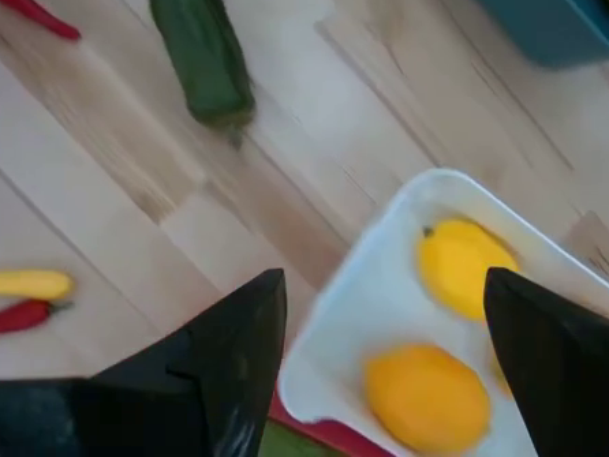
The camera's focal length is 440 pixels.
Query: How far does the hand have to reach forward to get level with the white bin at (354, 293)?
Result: roughly 15.1 cm
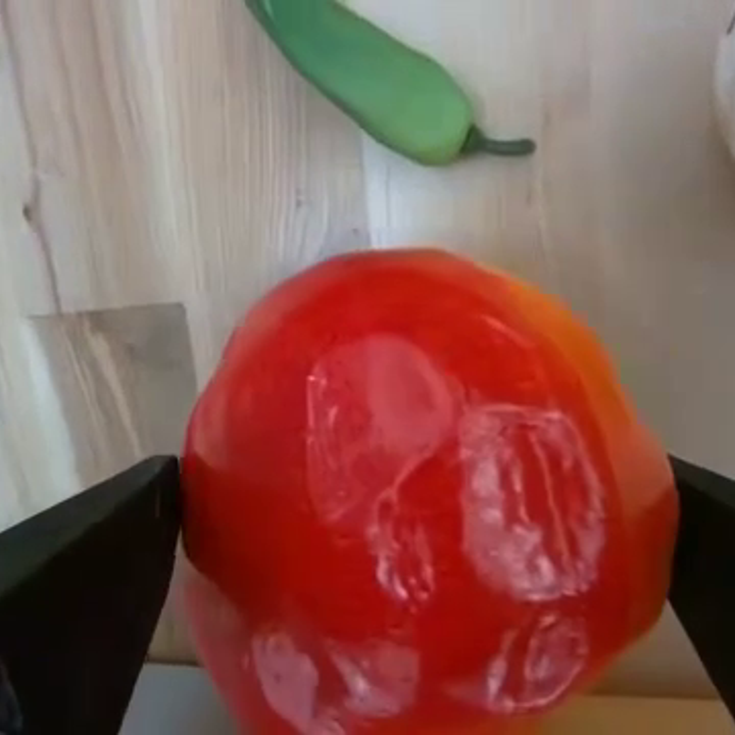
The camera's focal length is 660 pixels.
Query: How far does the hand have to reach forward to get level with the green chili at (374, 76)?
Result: roughly 3.4 cm
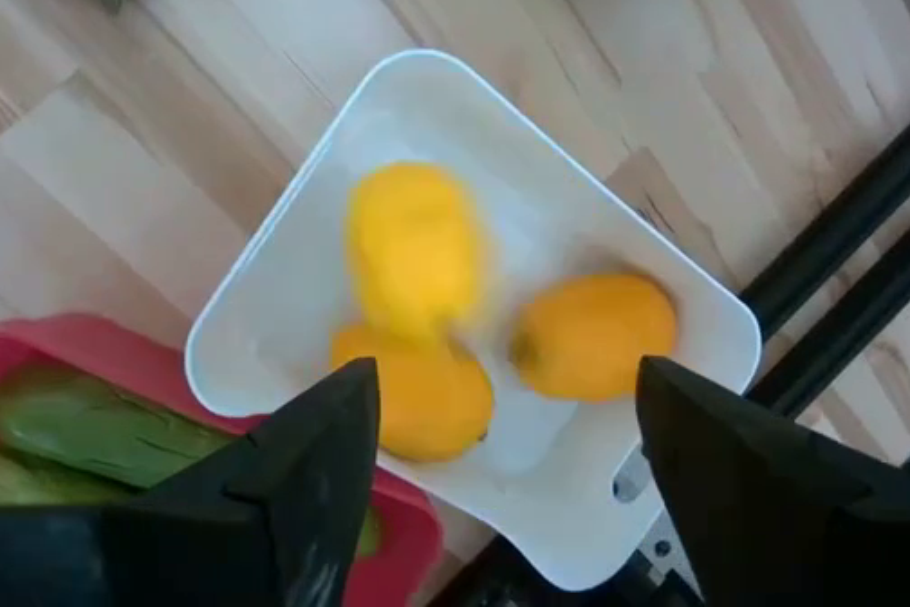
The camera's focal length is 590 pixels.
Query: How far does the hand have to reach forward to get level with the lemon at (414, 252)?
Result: roughly 9.4 cm
